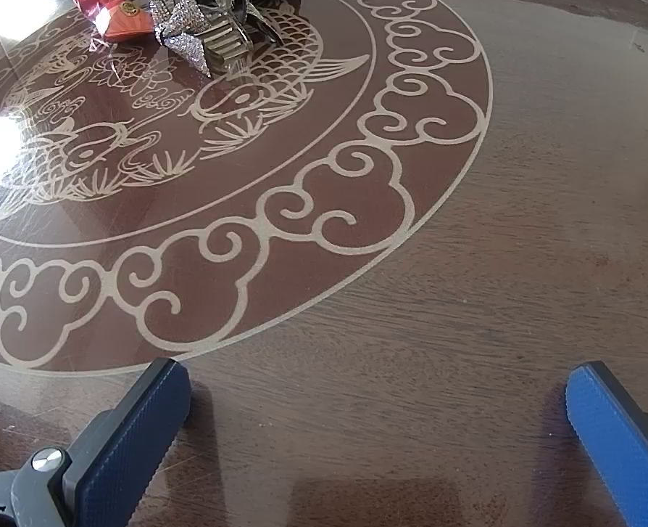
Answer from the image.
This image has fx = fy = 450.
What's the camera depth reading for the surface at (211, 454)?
0.109 m
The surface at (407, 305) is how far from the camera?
0.127 m
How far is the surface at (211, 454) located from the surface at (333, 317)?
0.052 m
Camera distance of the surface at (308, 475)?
0.104 m
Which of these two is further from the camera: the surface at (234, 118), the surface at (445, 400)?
the surface at (234, 118)
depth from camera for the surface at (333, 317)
0.127 m
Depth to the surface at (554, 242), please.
0.133 m
